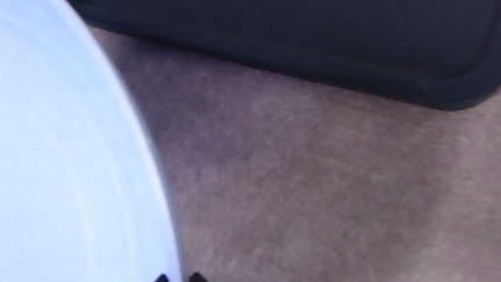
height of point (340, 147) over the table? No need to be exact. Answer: 0 mm
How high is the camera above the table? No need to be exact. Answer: 255 mm
